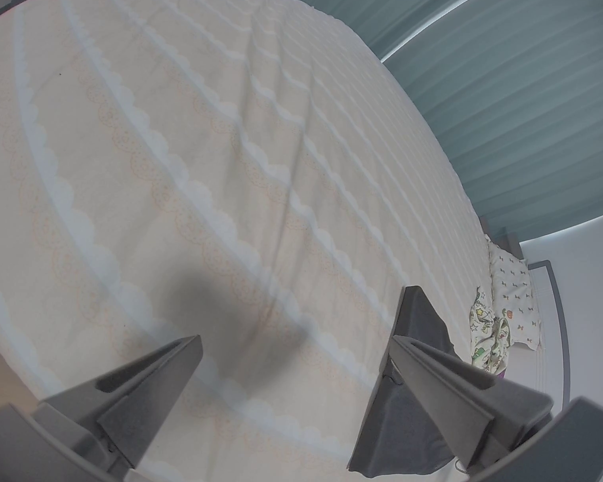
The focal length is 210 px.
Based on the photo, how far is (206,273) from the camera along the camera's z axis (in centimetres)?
12.6

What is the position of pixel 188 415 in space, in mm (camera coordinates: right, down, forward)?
(-68, 107, 91)

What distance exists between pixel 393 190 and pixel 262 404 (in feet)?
1.138

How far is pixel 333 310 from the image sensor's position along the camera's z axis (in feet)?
0.600

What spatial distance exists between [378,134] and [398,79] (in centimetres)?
121.9

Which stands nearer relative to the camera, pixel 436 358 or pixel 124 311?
pixel 436 358

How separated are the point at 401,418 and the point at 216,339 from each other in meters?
0.234

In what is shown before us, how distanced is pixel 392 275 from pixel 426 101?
4.806 ft

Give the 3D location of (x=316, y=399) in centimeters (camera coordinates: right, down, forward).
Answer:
(1.3, 13.1, 14.5)

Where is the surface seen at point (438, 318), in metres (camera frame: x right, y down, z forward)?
(0.217, 0.122, 0.279)

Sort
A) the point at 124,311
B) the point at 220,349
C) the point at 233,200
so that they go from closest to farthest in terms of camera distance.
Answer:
the point at 124,311, the point at 220,349, the point at 233,200

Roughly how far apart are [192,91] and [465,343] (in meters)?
0.722

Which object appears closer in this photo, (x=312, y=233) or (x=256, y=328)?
(x=256, y=328)

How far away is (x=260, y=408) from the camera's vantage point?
0.117 metres

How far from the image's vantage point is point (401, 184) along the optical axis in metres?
0.369

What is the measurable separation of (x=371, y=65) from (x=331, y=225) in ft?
2.741

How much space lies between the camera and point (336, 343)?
17.5 cm

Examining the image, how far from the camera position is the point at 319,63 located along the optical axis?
33.4 cm

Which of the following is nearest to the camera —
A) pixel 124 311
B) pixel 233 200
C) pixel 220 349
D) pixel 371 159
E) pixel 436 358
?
pixel 436 358

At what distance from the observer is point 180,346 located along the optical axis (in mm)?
72

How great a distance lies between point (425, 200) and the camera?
441 millimetres

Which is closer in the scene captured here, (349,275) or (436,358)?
(436,358)

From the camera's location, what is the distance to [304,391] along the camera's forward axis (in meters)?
0.141
